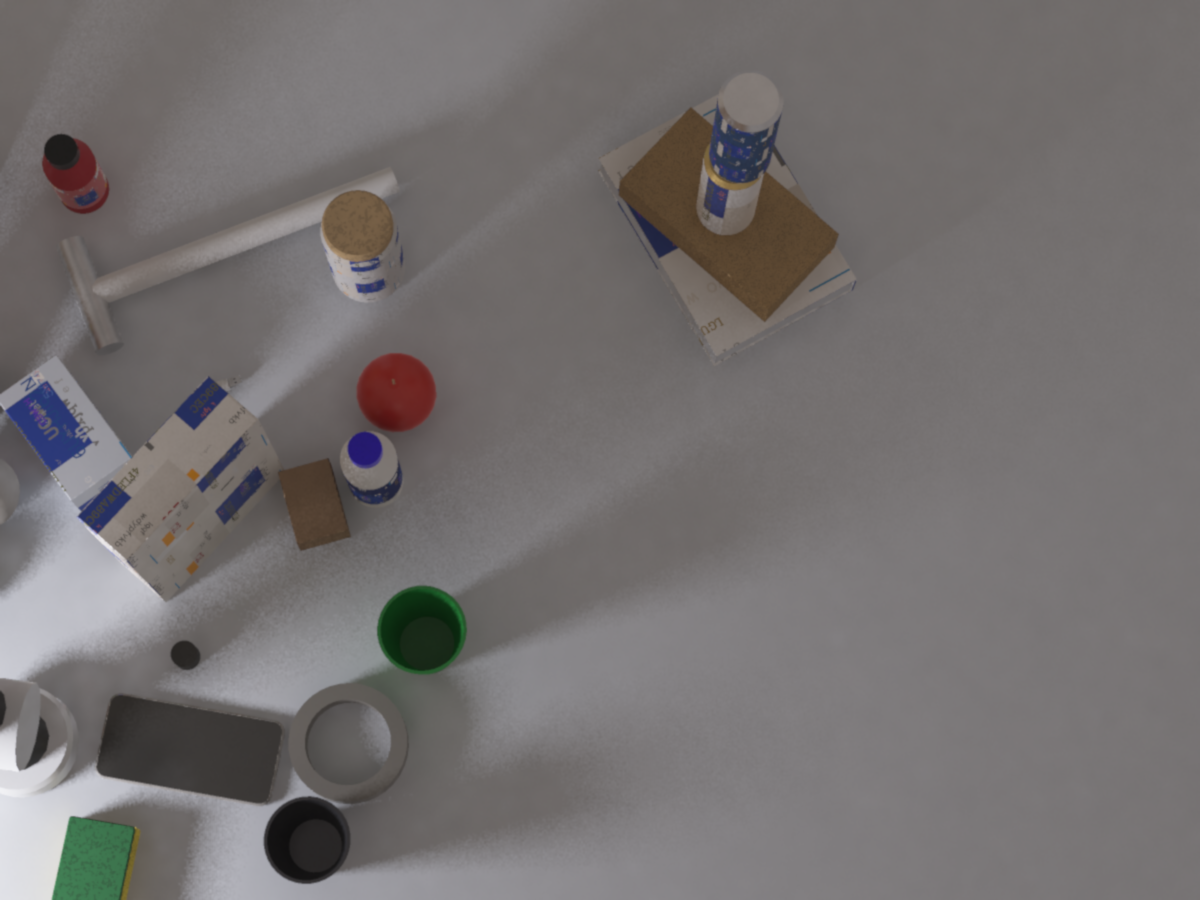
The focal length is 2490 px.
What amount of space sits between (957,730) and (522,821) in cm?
39.8

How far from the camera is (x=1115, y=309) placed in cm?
232.7

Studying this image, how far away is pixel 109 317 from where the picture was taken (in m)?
2.291

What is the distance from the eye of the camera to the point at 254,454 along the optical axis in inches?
84.57

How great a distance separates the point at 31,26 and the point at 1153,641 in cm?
119.8

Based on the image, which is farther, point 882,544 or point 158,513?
point 882,544

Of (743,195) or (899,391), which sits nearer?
(743,195)

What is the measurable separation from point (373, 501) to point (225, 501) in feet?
0.464

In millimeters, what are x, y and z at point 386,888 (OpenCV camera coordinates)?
(-188, 387, 2199)

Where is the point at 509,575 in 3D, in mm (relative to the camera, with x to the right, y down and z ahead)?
(-82, 114, 2264)

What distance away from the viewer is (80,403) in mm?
2217

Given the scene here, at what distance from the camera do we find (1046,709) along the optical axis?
7.356 feet

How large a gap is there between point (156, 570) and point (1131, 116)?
3.303ft

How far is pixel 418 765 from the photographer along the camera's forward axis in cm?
222.4

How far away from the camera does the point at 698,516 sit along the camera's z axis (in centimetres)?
227.8

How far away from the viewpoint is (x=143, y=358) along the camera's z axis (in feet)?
7.562
